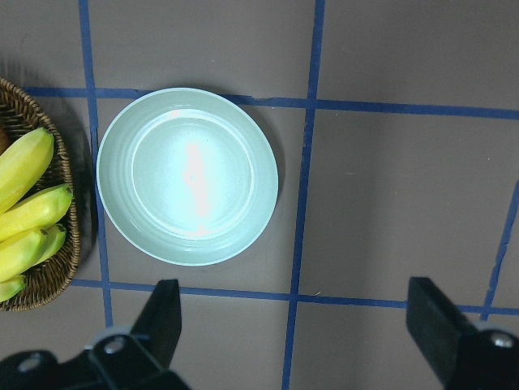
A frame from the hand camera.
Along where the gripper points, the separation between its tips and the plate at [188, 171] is 26.8 centimeters.
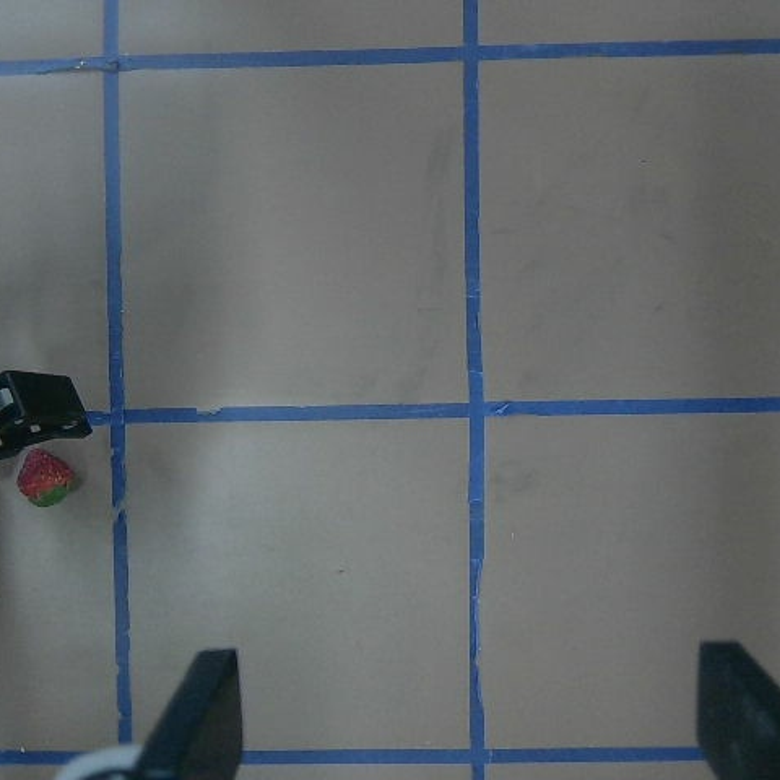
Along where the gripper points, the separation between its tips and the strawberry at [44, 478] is 32.1 centimeters.
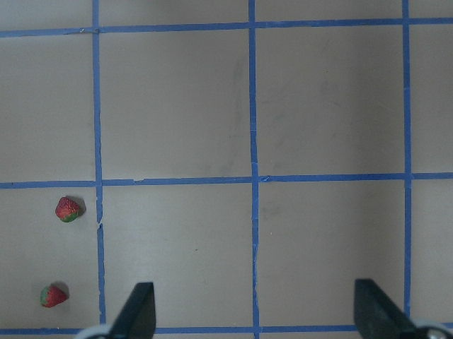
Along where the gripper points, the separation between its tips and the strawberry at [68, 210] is 32.2 centimeters.
